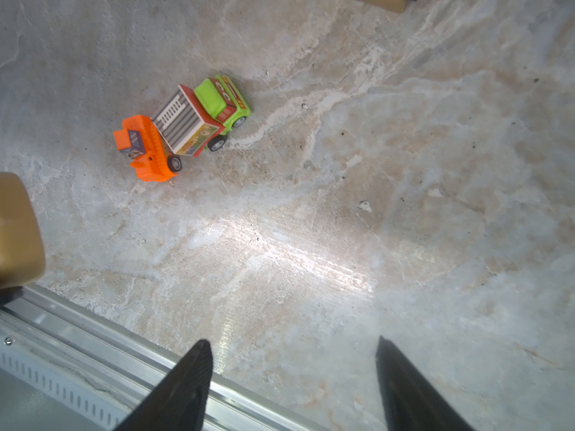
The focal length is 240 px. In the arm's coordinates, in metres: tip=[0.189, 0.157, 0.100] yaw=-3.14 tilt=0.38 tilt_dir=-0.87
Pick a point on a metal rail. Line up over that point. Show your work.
Metal rail: pixel (79, 358)
Going straight down, the gripper lands at: (321, 265)
Gap right in the image ≈ -0.268 m
Gap up in the image ≈ -0.130 m
Image right, in the arm's axes = (cos(yaw), sin(yaw)) = (cos(-3.14), sin(-3.14)) = (-1.000, -0.002)
Image up, in the arm's axes = (-sin(yaw), cos(yaw)) = (0.002, -1.000)
Move = gap right × image right + gap up × image up = -0.268 × (-1.000, -0.002) + (-0.130) × (0.002, -1.000) = (0.268, 0.131) m
Goal = tip + move = (0.189, 0.157) + (0.268, 0.131) = (0.457, 0.288) m
Distance to move = √(0.268² + 0.131²) = 0.298 m
Lined up already (within 0.02 m)? 0.298 ≥ 0.02, so no
